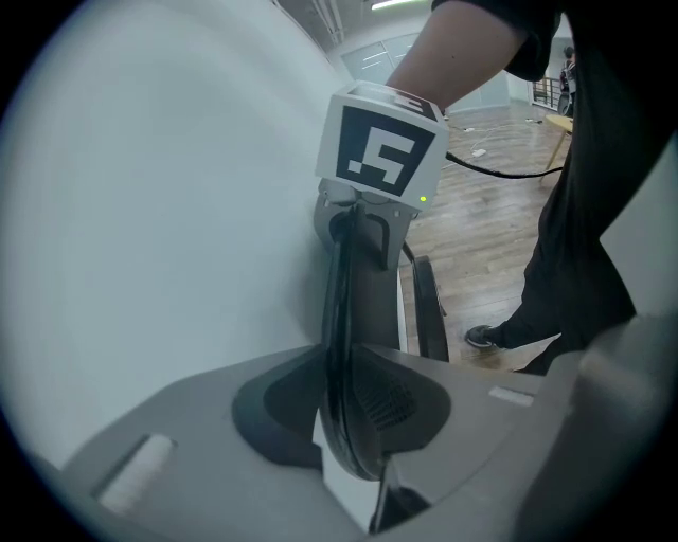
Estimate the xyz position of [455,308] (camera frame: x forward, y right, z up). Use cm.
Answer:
(79.6, 69.5, -25.7)

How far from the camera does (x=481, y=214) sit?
0.99m

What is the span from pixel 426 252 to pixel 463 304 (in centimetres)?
45.3

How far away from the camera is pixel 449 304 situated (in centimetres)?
82.6

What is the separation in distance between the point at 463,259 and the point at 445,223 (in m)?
0.37

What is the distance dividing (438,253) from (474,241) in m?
0.28

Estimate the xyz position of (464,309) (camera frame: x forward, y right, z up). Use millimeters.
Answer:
(765, 742, -260)

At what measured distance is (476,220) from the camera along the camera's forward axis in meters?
0.99

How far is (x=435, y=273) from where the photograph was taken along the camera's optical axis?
38.03 inches

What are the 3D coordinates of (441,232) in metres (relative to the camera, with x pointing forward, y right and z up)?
(1.105, 0.816, 0.257)

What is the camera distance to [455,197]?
121.0 centimetres

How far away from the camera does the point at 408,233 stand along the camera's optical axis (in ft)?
4.13

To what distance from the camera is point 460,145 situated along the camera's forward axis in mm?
1608

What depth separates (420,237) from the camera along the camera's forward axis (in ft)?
3.87

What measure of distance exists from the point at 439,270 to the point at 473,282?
231 millimetres

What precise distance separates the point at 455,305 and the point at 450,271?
0.764 feet

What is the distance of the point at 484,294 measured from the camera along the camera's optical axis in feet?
2.41
